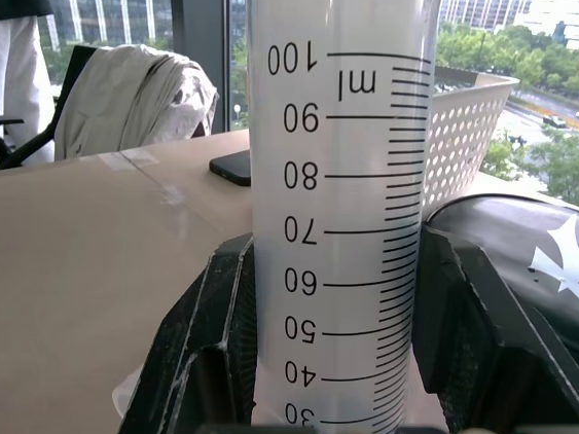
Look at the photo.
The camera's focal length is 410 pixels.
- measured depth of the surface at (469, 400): 6 cm
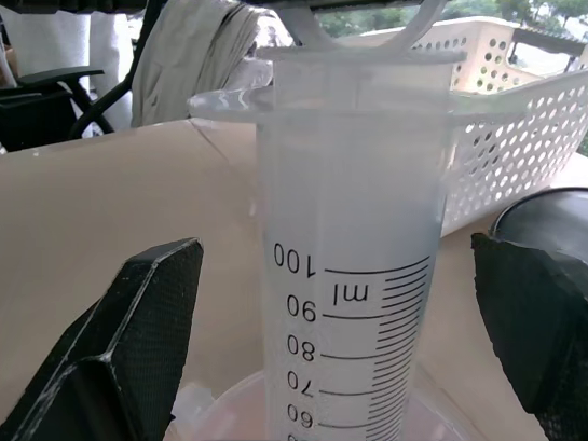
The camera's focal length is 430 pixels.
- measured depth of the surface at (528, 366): 8 cm
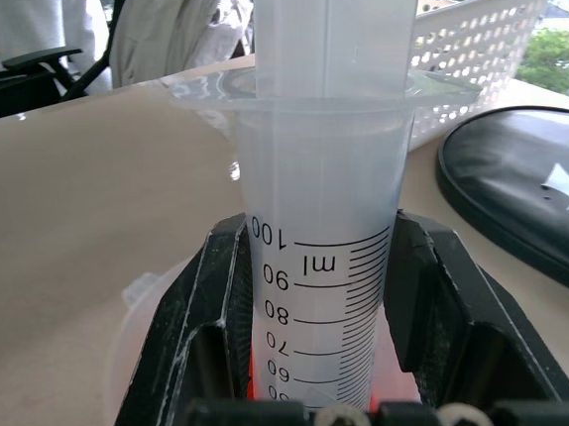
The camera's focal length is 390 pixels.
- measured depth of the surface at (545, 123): 38 cm
